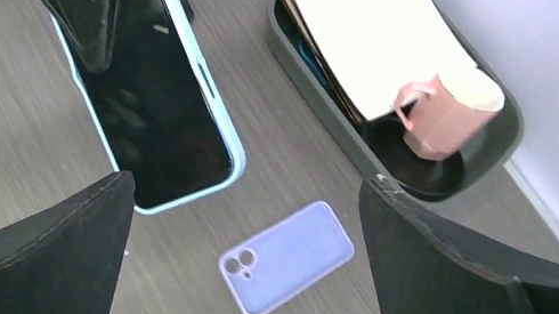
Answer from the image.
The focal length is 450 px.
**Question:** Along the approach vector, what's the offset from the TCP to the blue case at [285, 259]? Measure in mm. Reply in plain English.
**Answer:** Along where the gripper points, the separation between its tips and the blue case at [285, 259] is 132 mm.

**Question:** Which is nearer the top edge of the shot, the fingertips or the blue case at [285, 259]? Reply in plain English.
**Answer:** The fingertips are closer to the top edge than the blue case at [285, 259].

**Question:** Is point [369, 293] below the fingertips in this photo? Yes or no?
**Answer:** Yes.

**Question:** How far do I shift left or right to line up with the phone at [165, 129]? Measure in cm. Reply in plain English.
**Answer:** Seen from the wrist camera, the phone at [165, 129] is offset from the fingertips by 4.3 cm left.

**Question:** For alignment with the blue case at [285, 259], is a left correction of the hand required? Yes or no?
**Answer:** No

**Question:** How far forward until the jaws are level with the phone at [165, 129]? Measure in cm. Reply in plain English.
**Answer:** The along-axis distance from the fingertips to the phone at [165, 129] works out to 7.1 cm.

